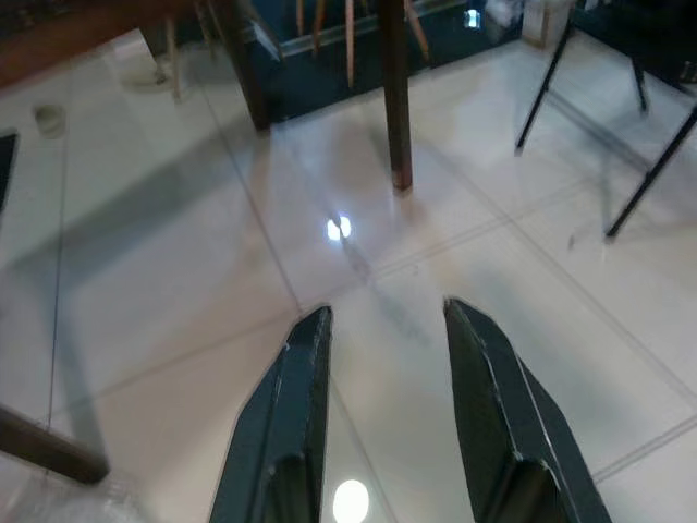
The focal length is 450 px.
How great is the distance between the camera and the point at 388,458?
0.752 metres

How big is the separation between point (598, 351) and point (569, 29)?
0.731 metres

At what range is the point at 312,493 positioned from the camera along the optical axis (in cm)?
7.2

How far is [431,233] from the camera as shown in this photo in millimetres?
1068

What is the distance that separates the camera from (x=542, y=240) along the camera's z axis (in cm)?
100.1

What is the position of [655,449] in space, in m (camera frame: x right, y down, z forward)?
(0.496, 0.317, 0.714)

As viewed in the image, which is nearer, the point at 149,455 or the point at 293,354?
the point at 293,354

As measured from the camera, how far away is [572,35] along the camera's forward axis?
1.013m

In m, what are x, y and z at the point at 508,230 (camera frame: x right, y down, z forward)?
(0.366, -0.064, 1.036)

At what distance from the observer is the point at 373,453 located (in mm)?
760

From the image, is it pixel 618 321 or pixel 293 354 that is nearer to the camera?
pixel 293 354

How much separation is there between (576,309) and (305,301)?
57.0 cm

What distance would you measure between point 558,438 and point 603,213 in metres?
1.108

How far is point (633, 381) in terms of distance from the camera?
78.5cm

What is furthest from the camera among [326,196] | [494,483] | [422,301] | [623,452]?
[326,196]

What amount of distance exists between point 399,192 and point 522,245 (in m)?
0.351

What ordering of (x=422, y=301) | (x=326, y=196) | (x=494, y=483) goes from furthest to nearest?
(x=326, y=196), (x=422, y=301), (x=494, y=483)

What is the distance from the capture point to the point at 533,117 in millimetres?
1157

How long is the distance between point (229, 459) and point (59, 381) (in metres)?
1.090

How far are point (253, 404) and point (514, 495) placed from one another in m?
0.046

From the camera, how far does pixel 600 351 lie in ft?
2.712

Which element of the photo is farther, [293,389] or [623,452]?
[623,452]

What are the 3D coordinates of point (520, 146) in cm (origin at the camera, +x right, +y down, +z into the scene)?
(46.3, -30.8, 121.6)
